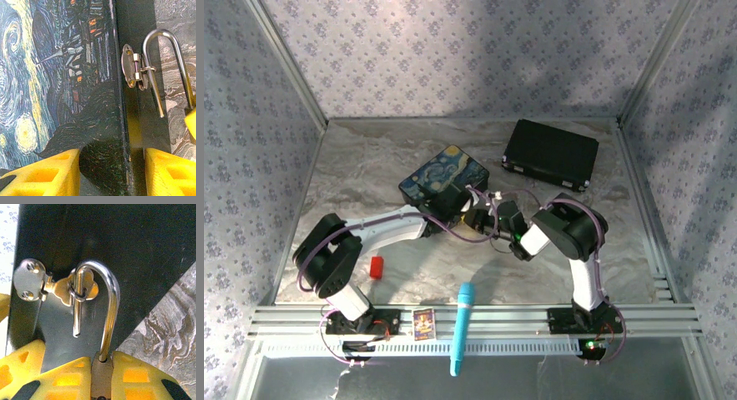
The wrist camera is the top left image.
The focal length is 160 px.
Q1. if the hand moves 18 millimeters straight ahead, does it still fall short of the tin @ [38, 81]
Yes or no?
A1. Yes

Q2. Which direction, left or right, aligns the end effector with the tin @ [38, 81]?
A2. left

